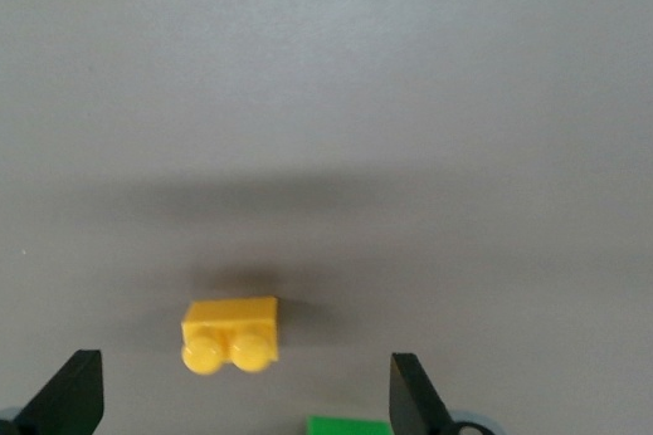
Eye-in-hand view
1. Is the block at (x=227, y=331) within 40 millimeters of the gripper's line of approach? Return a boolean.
false
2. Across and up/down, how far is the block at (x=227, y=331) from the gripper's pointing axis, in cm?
left by 2.5 centimeters and down by 5.2 centimeters
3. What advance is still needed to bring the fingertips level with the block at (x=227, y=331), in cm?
15.4 centimeters
